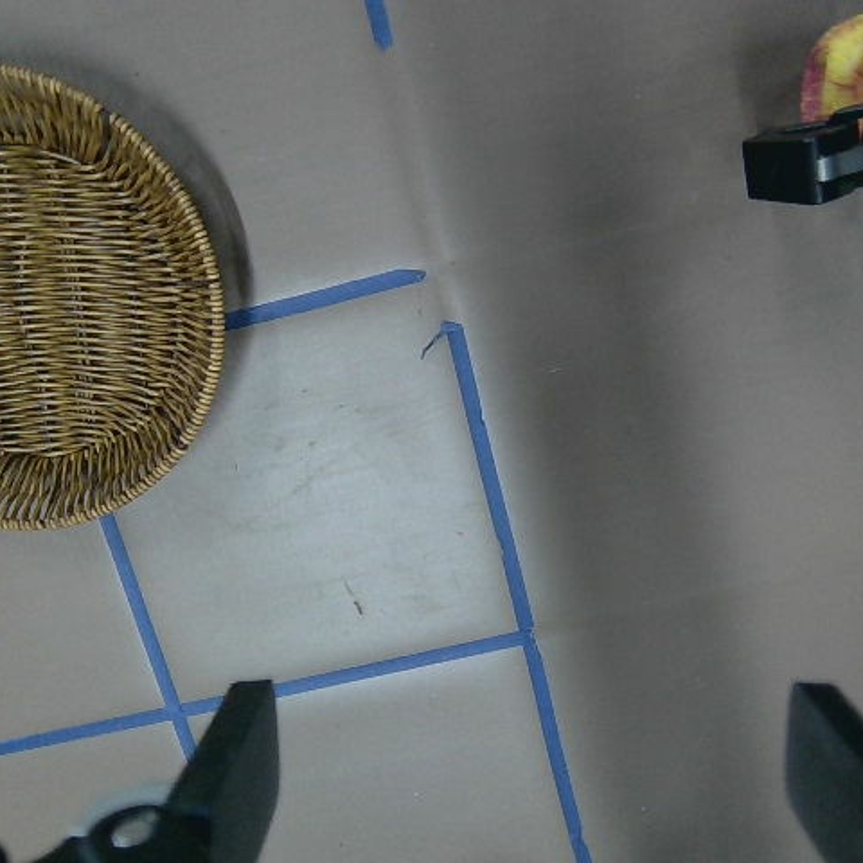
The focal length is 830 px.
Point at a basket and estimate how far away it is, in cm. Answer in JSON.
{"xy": [18, 198], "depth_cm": 46.1}
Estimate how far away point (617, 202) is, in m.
0.466
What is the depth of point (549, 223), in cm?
46.9
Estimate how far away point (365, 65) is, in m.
0.452
